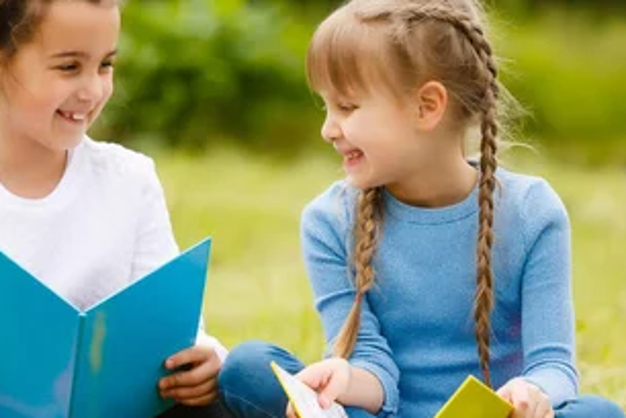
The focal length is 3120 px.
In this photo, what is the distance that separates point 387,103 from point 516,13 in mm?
17056

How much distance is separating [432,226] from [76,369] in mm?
849

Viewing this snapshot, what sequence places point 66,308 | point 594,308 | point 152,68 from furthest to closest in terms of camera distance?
1. point 152,68
2. point 594,308
3. point 66,308

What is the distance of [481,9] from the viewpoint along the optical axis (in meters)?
5.05

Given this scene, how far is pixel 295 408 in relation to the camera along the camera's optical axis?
4333 mm

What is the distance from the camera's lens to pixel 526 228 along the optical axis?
16.2ft

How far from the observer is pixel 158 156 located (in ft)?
54.9

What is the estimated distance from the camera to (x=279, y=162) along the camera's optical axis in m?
17.5

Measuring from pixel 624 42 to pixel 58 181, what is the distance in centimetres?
1508

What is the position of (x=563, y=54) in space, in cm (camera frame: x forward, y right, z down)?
(2005, 161, -99)

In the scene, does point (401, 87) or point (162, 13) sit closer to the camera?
point (401, 87)

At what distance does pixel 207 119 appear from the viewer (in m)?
18.1

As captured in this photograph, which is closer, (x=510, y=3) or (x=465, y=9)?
(x=465, y=9)

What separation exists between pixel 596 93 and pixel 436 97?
14711 millimetres

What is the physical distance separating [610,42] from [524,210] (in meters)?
15.4

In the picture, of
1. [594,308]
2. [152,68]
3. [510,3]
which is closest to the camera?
[594,308]

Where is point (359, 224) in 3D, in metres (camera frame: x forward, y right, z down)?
(5.03, 0.07, 0.02)

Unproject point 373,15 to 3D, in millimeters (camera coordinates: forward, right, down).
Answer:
(4832, 93, -299)

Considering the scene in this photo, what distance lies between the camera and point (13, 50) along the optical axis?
5.10m

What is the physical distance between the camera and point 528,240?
4.92 meters

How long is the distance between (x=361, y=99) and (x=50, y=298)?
2.42 feet

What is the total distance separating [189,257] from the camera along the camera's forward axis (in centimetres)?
451
